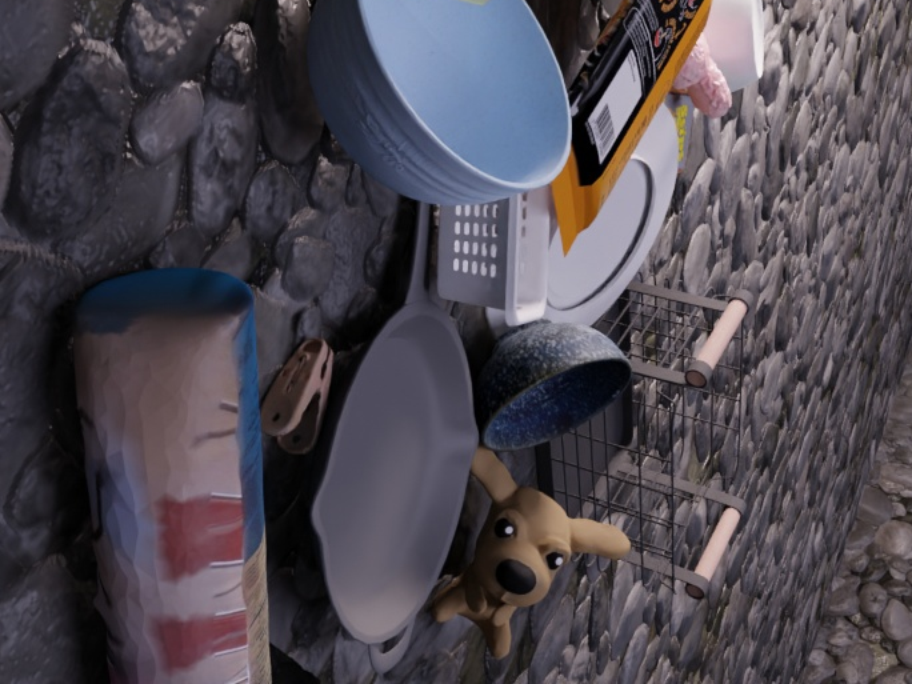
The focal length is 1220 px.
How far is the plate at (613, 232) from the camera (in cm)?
87.2
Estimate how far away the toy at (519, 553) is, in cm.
84.5
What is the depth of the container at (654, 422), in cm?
100.1
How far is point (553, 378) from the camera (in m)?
0.811
